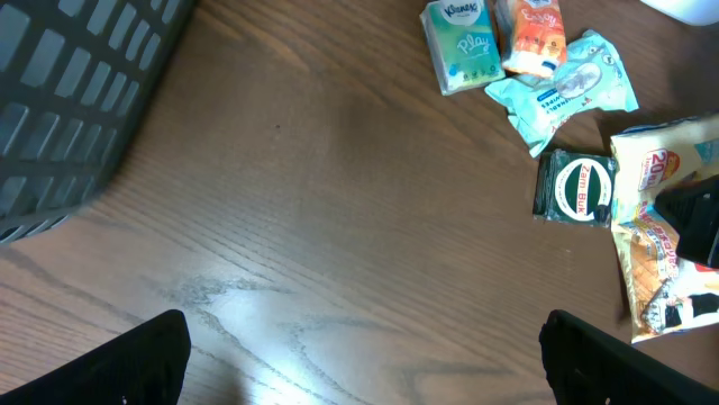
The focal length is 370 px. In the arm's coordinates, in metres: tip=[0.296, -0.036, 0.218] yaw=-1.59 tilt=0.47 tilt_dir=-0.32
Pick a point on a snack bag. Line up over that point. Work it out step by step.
Snack bag: at (590, 84)
Spot straight below the gripper: (323, 238)
Gap right in the image ≈ 0.222 m
Gap up in the image ≈ 0.132 m
Image right, in the arm's axes = (cos(yaw), sin(yaw)) = (cos(-1.59), sin(-1.59)) = (-0.019, -1.000)
Image up, in the arm's axes = (-sin(yaw), cos(yaw)) = (1.000, -0.019)
Move = gap right · image right + gap up · image up = 0.222 · (-0.019, -1.000) + 0.132 · (1.000, -0.019) = (0.128, -0.225) m
Target = tip + move = (0.296, -0.036) + (0.128, -0.225) = (0.424, -0.261) m
Distance to move = √(0.128² + (-0.225)²) = 0.259 m
Already lined up (within 0.02 m)? 0.259 ≥ 0.02, so no
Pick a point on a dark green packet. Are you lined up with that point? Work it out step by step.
Dark green packet: at (575, 176)
Spot straight below the gripper: (323, 238)
Gap right in the image ≈ 0.221 m
Gap up in the image ≈ 0.056 m
Image right, in the arm's axes = (cos(yaw), sin(yaw)) = (cos(-1.59), sin(-1.59)) = (-0.019, -1.000)
Image up, in the arm's axes = (-sin(yaw), cos(yaw)) = (1.000, -0.019)
Move = gap right · image right + gap up · image up = 0.221 · (-0.019, -1.000) + 0.056 · (1.000, -0.019) = (0.052, -0.222) m
Target = tip + move = (0.296, -0.036) + (0.052, -0.222) = (0.348, -0.258) m
Distance to move = √(0.052² + (-0.222)²) = 0.228 m
Lined up (within 0.02 m)? 0.228 ≥ 0.02, so no
